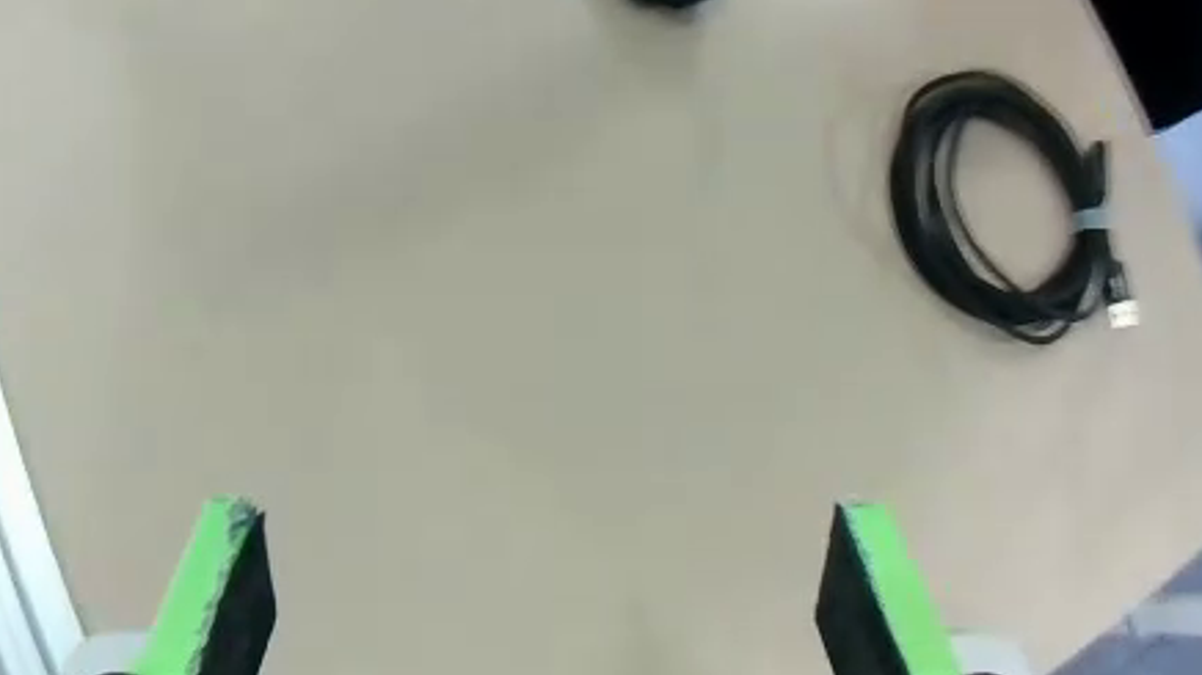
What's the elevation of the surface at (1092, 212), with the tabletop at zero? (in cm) About 1.7 cm
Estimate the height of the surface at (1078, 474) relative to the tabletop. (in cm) About 0.0 cm
